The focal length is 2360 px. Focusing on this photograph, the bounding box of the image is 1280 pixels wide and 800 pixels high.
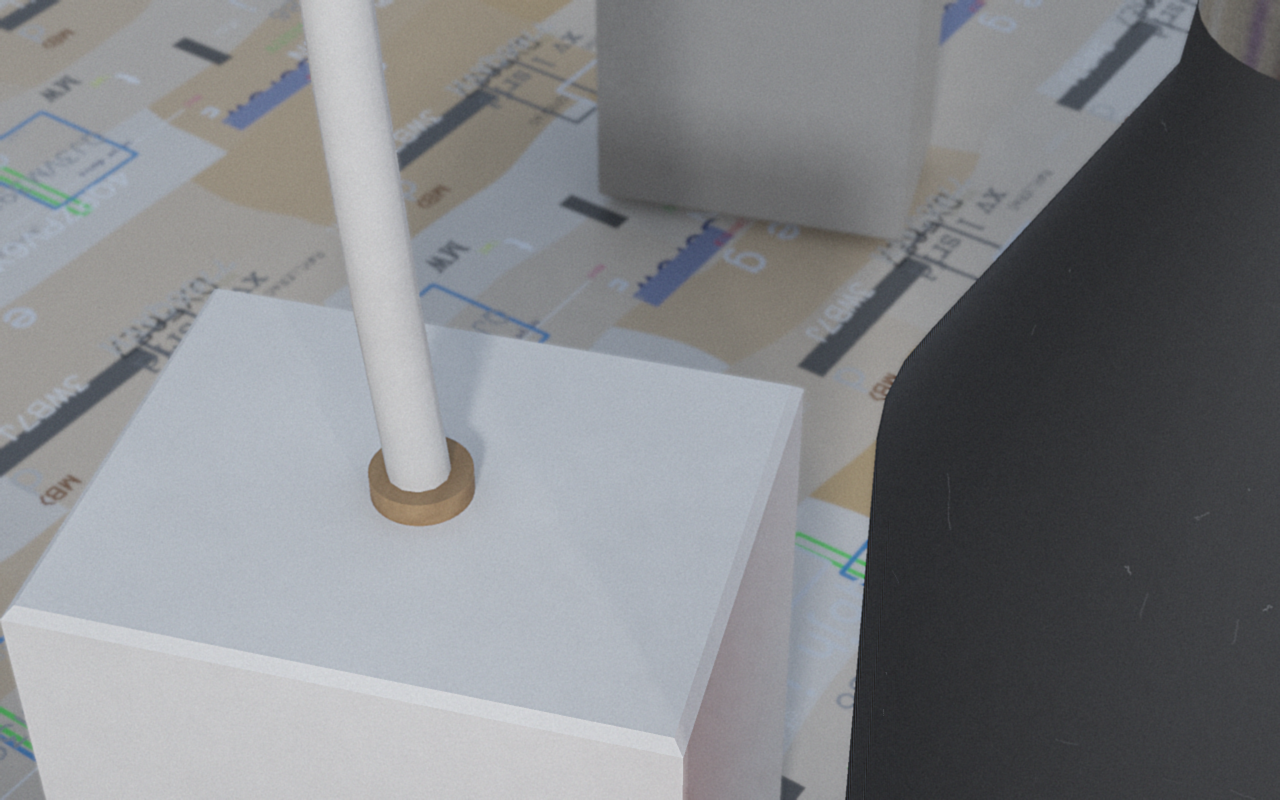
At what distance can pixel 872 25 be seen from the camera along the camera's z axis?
0.654 m

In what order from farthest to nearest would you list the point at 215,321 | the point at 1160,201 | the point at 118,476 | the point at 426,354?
the point at 215,321, the point at 118,476, the point at 426,354, the point at 1160,201

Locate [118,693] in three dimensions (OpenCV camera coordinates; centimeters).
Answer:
(-8.9, 5.0, 40.1)

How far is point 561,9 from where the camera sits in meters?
0.804

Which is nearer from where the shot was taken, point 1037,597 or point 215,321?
point 1037,597

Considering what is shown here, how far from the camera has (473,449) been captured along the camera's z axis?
42.6 cm

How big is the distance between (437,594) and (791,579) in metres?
0.098

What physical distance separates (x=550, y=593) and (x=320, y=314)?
0.088m

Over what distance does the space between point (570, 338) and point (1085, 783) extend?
419 mm

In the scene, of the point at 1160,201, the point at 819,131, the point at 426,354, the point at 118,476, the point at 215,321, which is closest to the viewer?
the point at 1160,201

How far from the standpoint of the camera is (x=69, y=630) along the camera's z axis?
39.4 centimetres

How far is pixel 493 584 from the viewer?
400 millimetres

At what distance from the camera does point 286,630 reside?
1.286 feet

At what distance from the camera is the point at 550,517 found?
1.352ft

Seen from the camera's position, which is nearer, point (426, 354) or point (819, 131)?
point (426, 354)

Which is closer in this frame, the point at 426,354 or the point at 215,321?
the point at 426,354

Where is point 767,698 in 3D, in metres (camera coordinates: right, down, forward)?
(0.025, 0.059, 0.467)

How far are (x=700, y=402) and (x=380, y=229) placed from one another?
0.285ft

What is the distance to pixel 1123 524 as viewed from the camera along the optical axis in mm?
250

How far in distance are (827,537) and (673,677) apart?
230 mm

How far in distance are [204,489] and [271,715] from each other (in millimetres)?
46

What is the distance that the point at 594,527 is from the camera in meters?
0.410

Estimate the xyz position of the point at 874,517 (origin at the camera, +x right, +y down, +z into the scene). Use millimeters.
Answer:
(28, 14, 285)
